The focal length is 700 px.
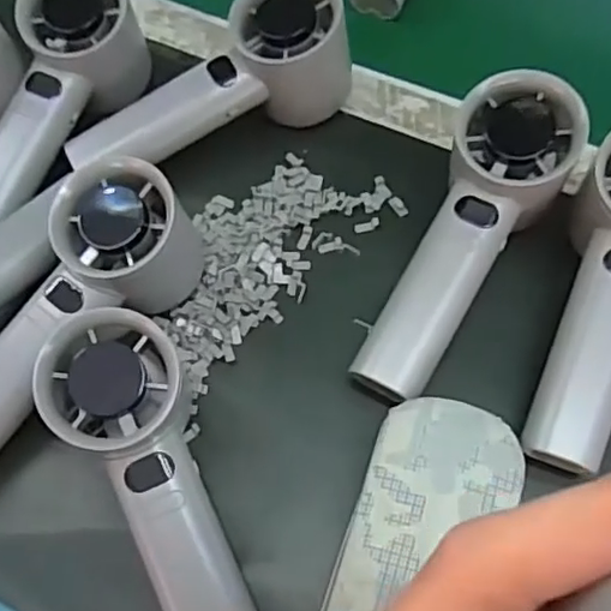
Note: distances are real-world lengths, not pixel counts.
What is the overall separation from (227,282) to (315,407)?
0.079m

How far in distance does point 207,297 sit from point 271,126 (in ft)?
0.362

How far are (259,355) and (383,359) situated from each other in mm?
63

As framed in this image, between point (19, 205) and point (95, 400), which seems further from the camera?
point (19, 205)

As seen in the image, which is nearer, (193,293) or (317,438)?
(317,438)

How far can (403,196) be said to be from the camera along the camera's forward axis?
1.233 feet

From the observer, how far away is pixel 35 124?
1.205ft

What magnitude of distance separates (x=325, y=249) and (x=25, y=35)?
18.7 centimetres

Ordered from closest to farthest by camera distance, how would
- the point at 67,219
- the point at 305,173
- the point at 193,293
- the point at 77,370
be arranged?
the point at 77,370
the point at 67,219
the point at 193,293
the point at 305,173

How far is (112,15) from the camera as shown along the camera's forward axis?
1.226ft

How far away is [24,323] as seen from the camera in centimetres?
31.0

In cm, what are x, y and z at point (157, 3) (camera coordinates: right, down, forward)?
(-9.3, -18.6, 45.4)

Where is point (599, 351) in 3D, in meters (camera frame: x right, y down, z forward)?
(0.127, 0.021, 0.304)

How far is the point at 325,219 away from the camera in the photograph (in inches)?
14.58

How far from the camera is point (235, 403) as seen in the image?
328mm

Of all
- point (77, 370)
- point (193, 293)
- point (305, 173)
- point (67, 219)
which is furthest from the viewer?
point (305, 173)

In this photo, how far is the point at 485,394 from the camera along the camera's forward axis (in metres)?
0.329

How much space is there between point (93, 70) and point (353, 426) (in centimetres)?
22.9

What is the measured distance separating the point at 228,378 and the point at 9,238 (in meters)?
0.129

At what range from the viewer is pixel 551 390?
1.005 feet

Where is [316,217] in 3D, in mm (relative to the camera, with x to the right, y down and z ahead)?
(5, -44, 370)

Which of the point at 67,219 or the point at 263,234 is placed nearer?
the point at 67,219

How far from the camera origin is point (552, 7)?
3.666 ft
